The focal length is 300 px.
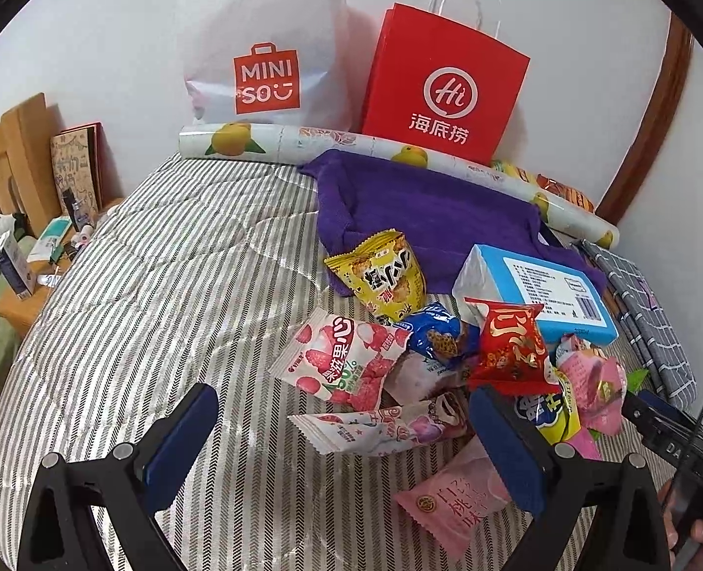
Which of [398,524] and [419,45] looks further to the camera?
[419,45]

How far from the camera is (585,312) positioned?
20.6cm

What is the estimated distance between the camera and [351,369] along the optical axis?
6.47 inches

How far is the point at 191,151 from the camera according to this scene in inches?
13.87

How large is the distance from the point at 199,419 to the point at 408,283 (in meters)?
0.160

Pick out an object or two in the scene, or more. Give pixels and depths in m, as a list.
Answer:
- striped quilt (151, 302): 0.194 m
- purple cloth (424, 203): 0.387 m

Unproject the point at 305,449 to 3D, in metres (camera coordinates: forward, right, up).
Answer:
(0.149, -0.025, -0.090)

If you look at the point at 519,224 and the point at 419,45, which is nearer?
the point at 419,45

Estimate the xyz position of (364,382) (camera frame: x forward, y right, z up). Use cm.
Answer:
(16.2, 0.7, -5.3)

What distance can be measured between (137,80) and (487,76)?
0.628 metres

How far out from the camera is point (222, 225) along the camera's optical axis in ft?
0.910

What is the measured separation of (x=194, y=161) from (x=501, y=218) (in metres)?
0.462

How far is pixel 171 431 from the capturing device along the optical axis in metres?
0.069

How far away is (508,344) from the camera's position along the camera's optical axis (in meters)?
0.149

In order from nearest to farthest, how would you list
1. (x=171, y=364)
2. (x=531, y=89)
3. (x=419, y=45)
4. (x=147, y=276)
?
(x=171, y=364) → (x=147, y=276) → (x=419, y=45) → (x=531, y=89)

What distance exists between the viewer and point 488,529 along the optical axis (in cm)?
12.5

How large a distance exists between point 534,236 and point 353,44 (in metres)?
0.431

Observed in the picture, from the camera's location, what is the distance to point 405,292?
0.680 feet
